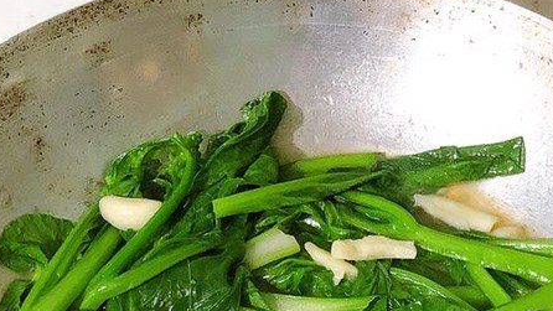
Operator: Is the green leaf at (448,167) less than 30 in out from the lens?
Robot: yep
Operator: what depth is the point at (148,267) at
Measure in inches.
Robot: 22.6 in
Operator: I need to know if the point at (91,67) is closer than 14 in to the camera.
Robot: nope
